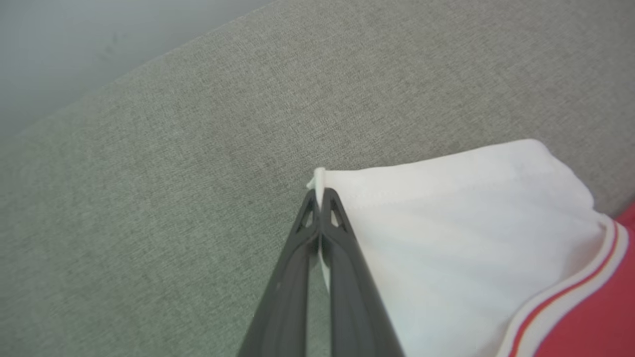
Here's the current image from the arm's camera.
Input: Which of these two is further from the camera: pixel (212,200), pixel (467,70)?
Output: Pixel (467,70)
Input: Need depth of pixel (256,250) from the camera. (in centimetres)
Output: 11 cm
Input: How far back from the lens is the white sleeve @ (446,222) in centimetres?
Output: 12 cm
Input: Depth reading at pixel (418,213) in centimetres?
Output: 12 cm
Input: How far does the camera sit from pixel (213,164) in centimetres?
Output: 12 cm
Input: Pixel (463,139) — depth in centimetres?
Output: 13 cm
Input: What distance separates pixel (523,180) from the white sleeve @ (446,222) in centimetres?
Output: 5 cm
